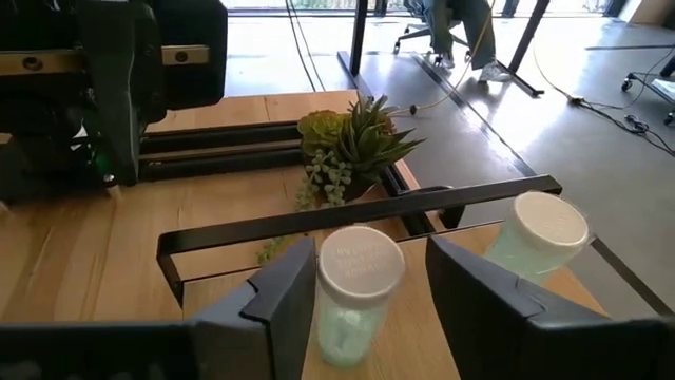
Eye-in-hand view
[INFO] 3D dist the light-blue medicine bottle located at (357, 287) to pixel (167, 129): 46 cm
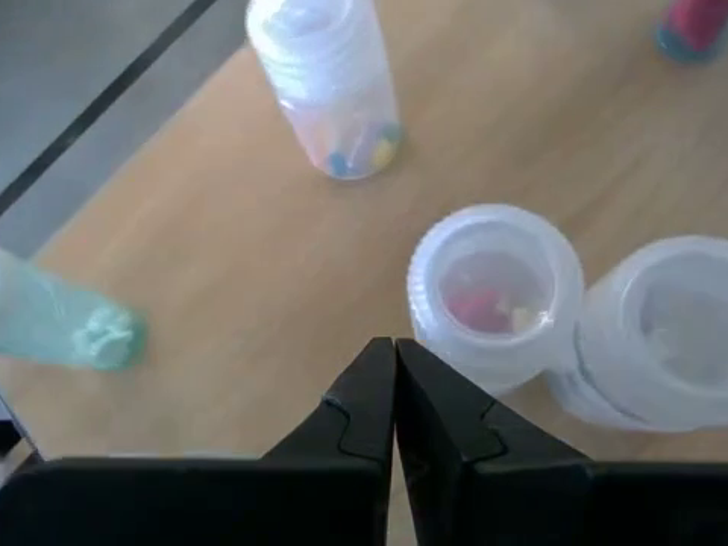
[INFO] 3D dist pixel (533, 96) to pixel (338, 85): 7 cm
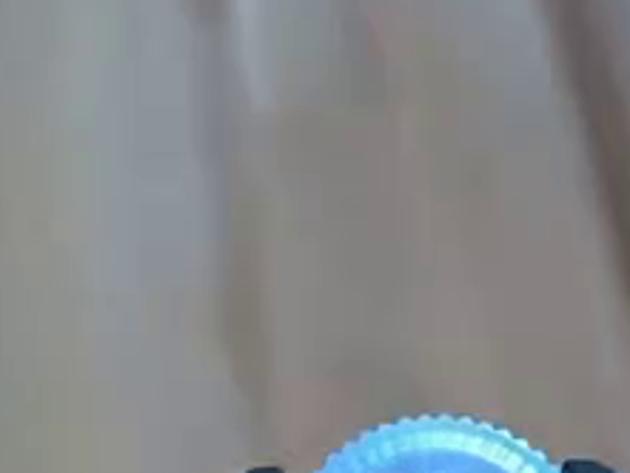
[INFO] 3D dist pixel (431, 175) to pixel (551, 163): 3 cm
